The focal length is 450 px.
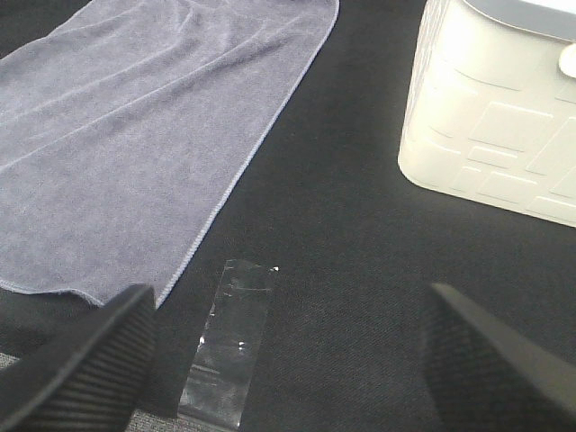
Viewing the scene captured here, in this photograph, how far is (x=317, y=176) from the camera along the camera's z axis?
42.3 centimetres

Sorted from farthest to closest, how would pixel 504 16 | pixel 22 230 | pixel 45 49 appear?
pixel 45 49
pixel 22 230
pixel 504 16

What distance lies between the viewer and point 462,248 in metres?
0.387

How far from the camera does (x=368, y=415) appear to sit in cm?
30.0

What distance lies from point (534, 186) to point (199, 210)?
284mm

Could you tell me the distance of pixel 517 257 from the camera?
38.6 cm

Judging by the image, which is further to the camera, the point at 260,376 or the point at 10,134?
the point at 10,134

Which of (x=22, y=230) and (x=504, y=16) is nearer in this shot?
(x=504, y=16)

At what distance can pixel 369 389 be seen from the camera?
310mm

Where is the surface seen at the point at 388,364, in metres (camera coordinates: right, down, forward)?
(0.071, 0.116, 0.322)

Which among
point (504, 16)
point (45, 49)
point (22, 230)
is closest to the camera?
point (504, 16)

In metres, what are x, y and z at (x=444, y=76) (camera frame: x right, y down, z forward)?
(0.113, -0.090, 0.329)

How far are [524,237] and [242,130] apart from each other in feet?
0.915

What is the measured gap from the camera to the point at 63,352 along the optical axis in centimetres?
8.1

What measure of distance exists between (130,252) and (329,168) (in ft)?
0.637

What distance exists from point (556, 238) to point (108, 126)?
0.425m

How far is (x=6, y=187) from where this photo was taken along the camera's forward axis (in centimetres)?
38.6

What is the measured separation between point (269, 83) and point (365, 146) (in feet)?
0.437

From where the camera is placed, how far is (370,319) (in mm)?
341

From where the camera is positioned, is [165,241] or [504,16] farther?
[165,241]

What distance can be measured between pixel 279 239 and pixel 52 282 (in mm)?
175

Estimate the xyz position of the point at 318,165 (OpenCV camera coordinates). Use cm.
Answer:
(2.9, -3.4, 43.2)

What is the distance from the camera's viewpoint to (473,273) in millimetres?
373
